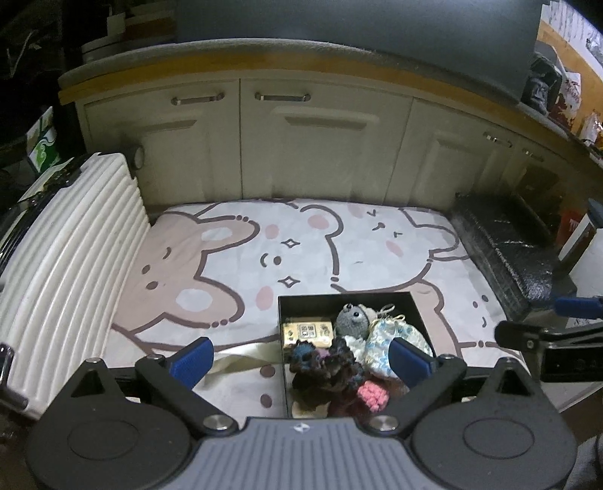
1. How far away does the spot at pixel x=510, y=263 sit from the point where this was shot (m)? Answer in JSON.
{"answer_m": 0.466}
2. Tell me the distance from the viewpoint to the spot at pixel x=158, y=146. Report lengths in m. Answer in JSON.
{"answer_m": 0.489}
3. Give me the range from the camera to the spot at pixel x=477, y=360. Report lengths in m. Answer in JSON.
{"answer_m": 0.384}
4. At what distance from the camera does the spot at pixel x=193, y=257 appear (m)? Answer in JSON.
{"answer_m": 0.496}
